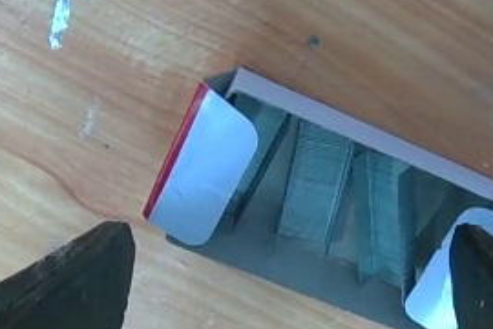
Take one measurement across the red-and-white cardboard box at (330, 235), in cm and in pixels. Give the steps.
Real size ≈ 3.9 cm
Edges: (305, 294), (377, 130)
Size in the image = √((377 − 305)² + (294 − 130)²) = 179 px
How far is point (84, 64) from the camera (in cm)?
15.1
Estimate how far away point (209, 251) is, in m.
0.146
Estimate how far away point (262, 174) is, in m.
0.150
